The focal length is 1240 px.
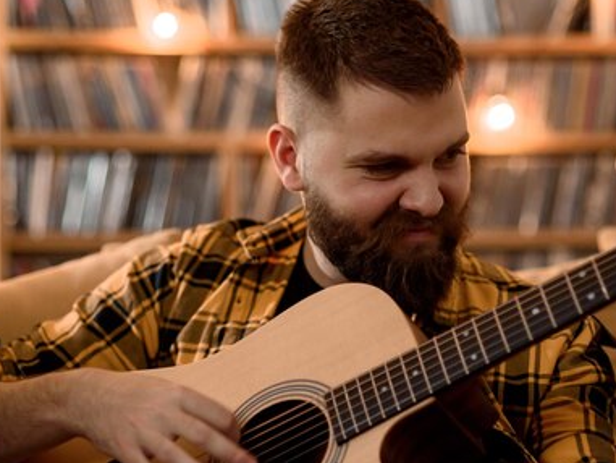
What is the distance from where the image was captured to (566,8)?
382 centimetres

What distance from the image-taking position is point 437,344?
3.84ft

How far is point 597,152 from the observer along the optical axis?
382cm

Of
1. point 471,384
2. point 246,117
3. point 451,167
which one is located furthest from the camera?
point 246,117

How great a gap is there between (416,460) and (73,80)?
278cm

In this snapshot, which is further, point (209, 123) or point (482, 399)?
point (209, 123)

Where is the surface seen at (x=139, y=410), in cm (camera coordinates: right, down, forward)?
(-18, 19, 132)

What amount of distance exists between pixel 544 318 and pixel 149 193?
2.77 metres

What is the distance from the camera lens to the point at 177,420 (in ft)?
4.17

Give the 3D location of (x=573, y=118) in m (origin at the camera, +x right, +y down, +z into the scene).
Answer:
(0.82, -0.35, 3.81)

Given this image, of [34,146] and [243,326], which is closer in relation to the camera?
[243,326]

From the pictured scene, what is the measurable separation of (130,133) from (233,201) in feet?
1.23

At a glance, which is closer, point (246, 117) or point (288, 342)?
point (288, 342)

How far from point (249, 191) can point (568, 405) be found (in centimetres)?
246

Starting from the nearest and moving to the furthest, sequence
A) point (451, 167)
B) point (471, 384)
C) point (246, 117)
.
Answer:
point (471, 384)
point (451, 167)
point (246, 117)

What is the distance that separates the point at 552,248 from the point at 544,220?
3.6 inches

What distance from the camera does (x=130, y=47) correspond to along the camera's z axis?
376cm

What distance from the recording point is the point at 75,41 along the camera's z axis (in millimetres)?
3741

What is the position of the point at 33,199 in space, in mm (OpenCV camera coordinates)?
(-830, -95, 3770)

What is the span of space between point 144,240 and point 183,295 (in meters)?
0.35

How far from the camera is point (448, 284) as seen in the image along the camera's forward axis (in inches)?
55.2

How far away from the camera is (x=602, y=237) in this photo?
6.36ft

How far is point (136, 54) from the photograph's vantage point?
149 inches
